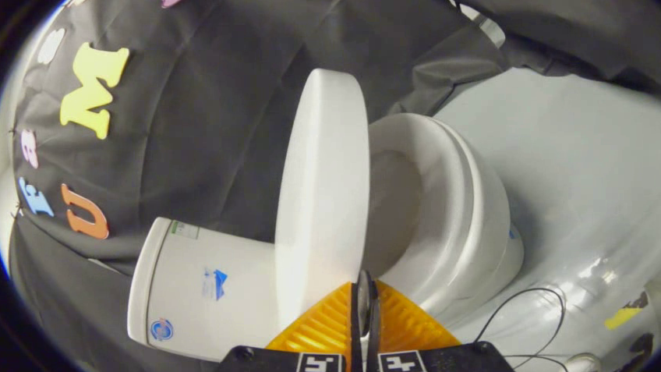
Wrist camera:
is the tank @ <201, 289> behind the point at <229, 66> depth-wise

Nope

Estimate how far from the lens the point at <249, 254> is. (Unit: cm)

57.5 centimeters

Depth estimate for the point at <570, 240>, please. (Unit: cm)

32.6 centimeters

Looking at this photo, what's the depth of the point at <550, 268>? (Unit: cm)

34.2 centimeters

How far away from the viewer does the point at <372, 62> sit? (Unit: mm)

871 millimeters

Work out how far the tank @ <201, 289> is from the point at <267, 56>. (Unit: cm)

88.2 centimeters

